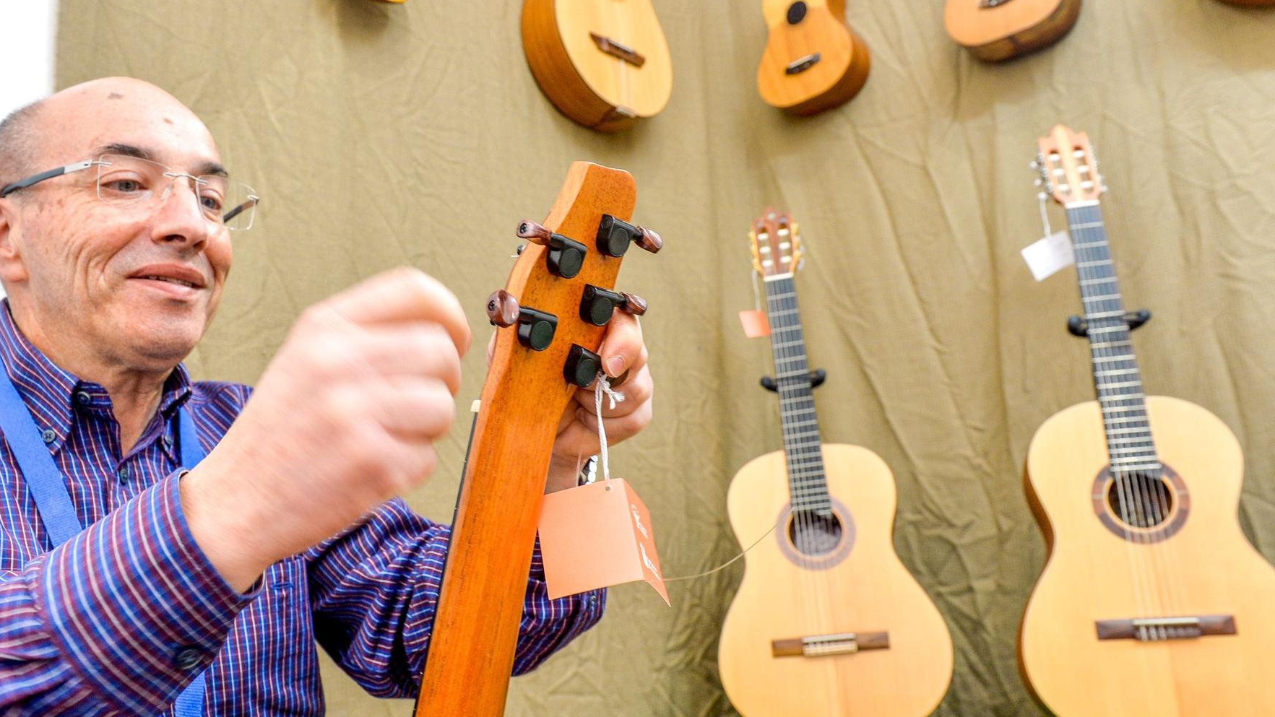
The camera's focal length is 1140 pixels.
front-most of the shirt cuff at [138, 604], the shirt sleeve at [404, 603]: The shirt cuff
the blue lanyard camera range: 65.3 centimeters
the eyeglasses end-to-end length: 16.7 centimeters
